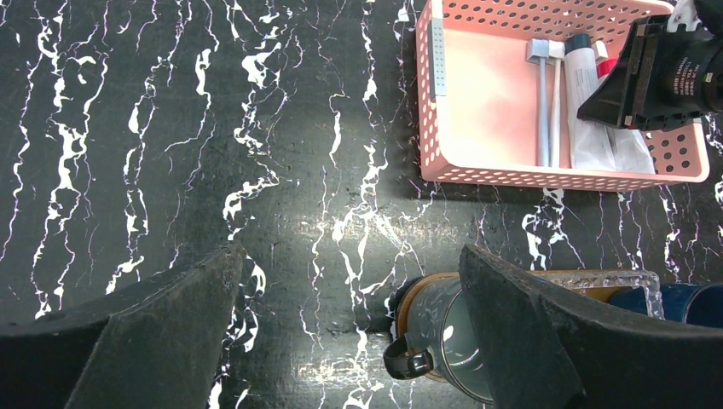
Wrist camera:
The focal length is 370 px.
**Question:** Camera view: the pink basket located at (477, 94) left or right of the gripper?
**Answer:** For the pink basket located at (477, 94), it's right.

**Question:** How far is the dark blue cup located at (681, 294) laterally from where the fingertips are?
**Answer:** Roughly 28 cm to the right for the dark blue cup located at (681, 294).

**Question:** How deep is the dark blue cup located at (681, 294) relative to the fingertips, in the gripper's pointing direction?
**Answer:** Close to 6 cm.

**Question:** how far forward along the approach axis is the pink basket located at (477, 94) relative to the finger tips
**Answer:** The pink basket located at (477, 94): 30 cm.

